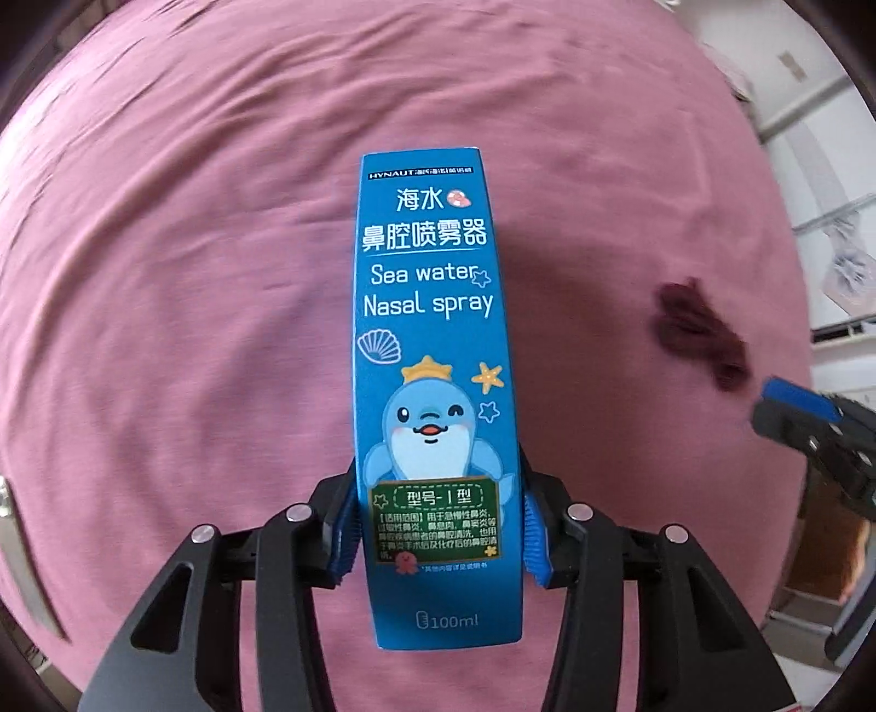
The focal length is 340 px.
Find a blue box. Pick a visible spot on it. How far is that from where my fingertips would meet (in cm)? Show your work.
Where the fingertips would meet: pixel (438, 453), depth ≈ 13.1 cm
Blue box: pixel (433, 394), depth ≈ 8.9 cm
Forward = object depth − fingertip depth = 8.9 − 13.1 = -4.2 cm
Right of the fingertips ≈ -0.1 cm
Down from the fingertips ≈ -2.7 cm
Distance = √(forward² + right² + down²) = √((-4.2)² + (-0.1)² + (-2.7)²) = 5.0 cm
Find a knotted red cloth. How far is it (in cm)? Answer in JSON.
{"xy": [689, 329], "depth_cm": 15.0}
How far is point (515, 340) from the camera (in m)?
0.15
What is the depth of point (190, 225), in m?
0.13
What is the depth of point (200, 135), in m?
0.13
